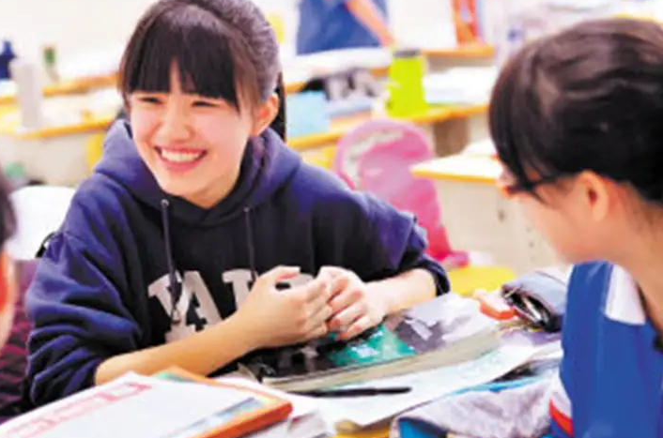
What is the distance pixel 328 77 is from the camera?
4.10 m

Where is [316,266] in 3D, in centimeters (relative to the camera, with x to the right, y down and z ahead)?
(-3, 8, 203)

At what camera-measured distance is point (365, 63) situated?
4.24 metres

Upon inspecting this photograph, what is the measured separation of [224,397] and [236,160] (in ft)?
1.83

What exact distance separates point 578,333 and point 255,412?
42 cm

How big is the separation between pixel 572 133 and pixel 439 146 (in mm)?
2715

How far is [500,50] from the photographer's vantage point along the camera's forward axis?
13.9 ft

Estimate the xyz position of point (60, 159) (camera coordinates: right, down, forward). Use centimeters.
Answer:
(-91, -20, 401)

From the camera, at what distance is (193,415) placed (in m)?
1.38

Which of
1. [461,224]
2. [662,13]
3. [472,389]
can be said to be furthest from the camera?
[662,13]

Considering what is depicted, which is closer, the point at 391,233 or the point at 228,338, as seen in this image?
the point at 228,338

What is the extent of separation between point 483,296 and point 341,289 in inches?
10.4

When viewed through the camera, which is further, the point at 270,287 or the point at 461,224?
the point at 461,224

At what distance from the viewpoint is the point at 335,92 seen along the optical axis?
4.11 meters

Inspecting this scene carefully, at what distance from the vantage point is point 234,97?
1.84 meters

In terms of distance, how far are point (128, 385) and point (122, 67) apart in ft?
1.87

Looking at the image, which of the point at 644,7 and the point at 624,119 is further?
the point at 644,7

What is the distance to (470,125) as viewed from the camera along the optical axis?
3.94 meters

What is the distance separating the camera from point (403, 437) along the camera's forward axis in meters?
1.50

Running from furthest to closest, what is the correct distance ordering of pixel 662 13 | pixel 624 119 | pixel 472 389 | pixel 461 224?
pixel 662 13 > pixel 461 224 > pixel 472 389 > pixel 624 119

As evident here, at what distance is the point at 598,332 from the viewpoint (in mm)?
1474

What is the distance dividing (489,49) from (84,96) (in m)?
1.58

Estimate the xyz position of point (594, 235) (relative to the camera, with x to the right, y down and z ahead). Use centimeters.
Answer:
(30, 2, 136)
